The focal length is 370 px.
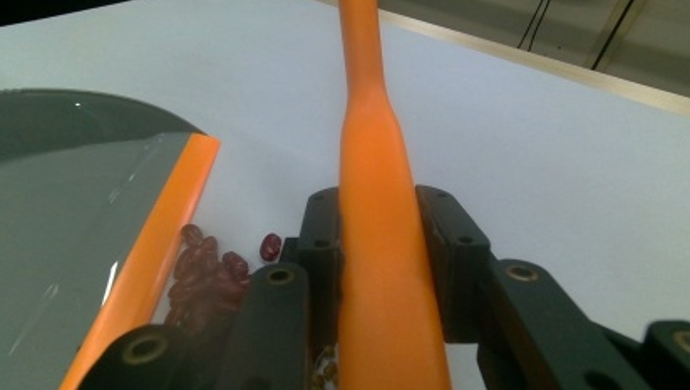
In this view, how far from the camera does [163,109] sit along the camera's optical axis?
248 mm

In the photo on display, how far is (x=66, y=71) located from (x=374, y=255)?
0.319 meters

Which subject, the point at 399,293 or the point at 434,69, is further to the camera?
the point at 434,69

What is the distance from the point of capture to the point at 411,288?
0.077 metres

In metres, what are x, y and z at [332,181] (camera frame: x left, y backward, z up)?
(0.007, -0.205, 0.008)

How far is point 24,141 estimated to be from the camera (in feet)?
0.706

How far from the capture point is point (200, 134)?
23.0 centimetres

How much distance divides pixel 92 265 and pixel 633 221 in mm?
270

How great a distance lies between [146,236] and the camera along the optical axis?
0.167 metres

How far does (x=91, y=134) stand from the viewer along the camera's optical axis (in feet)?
0.733

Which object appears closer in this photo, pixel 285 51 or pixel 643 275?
pixel 643 275

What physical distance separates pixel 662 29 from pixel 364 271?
1447 mm

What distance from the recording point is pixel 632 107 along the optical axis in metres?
0.292

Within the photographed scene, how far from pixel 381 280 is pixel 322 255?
0.046 feet

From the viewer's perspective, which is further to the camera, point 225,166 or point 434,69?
point 434,69

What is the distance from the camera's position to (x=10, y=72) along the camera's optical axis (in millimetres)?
273

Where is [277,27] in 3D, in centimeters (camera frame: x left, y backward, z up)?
(7.0, -37.5, 17.3)
